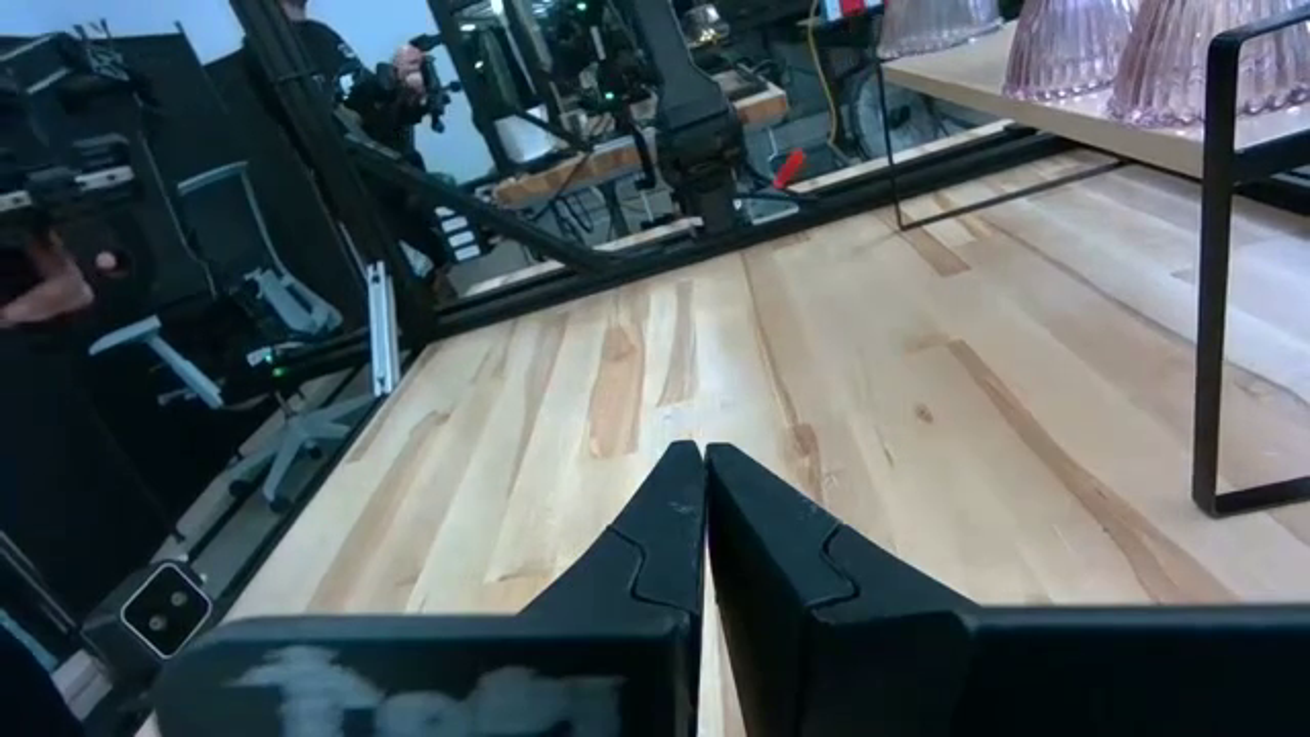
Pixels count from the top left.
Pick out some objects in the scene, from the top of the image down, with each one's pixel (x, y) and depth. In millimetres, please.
- pink ribbed glass: [1061, 48]; 366 mm
- pink ribbed glass: [1161, 72]; 237 mm
- wooden workbench: [973, 76]; 407 mm
- wooden workbench: [764, 109]; 1596 mm
- black metal shelf rack: [1227, 166]; 202 mm
- gray office chair: [222, 207]; 2133 mm
- wooden workbench: [997, 398]; 366 mm

